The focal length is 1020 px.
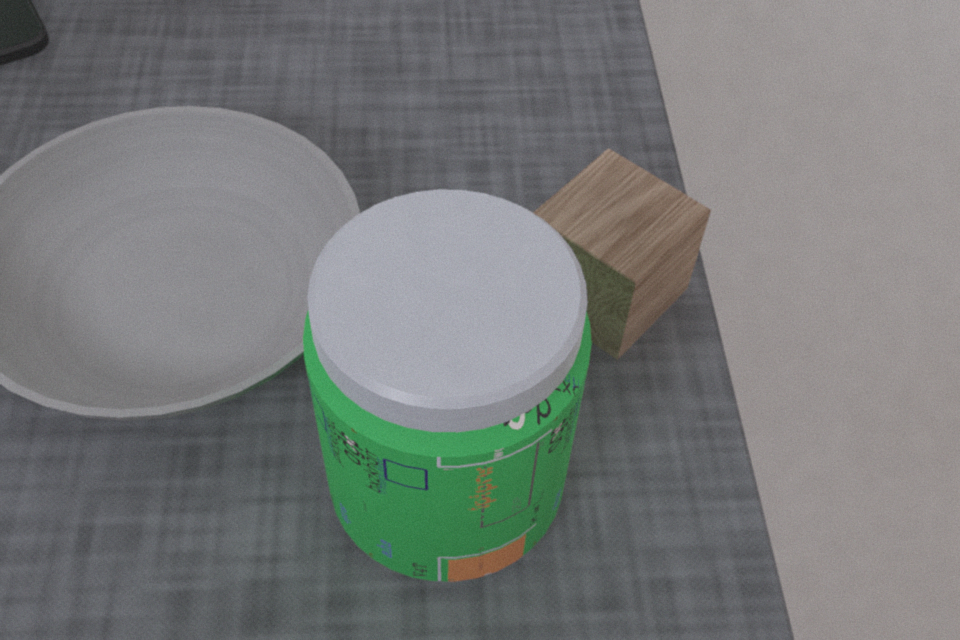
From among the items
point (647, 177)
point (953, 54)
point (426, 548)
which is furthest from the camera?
point (953, 54)

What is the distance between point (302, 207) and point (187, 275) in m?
0.052

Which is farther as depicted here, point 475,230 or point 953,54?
point 953,54

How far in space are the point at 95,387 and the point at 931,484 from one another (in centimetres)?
95.1

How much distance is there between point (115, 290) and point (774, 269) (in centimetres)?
98.8

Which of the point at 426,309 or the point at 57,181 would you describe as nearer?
the point at 426,309

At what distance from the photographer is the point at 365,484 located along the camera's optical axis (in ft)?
0.939

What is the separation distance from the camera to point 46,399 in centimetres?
32.7

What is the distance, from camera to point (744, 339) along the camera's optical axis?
1.180 meters

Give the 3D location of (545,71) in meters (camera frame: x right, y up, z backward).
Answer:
(0.031, 0.117, -0.483)

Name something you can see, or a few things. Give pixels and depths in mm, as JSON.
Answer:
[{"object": "jar", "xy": [446, 379], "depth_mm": 250}, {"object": "bowl", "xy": [161, 260], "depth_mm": 402}]

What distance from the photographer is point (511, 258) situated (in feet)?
0.899

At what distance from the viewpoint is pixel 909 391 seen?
1.143 m

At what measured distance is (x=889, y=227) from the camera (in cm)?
129.2

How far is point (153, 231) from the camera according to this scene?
0.411 meters

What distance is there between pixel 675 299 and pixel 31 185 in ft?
0.830

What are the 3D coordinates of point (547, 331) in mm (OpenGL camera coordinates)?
(17, -3, -260)

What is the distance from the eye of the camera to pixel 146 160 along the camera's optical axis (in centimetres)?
41.4
